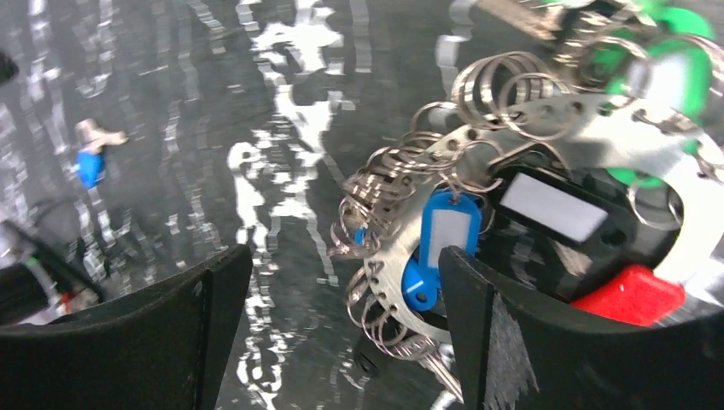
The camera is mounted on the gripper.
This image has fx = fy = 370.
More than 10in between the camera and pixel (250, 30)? No.
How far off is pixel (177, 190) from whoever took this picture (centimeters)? 24.1cm.
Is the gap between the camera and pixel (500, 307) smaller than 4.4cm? No.
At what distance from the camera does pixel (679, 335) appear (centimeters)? 4.2cm.
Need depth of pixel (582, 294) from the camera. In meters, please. 0.136m.
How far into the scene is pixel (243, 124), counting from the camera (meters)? 0.189m.
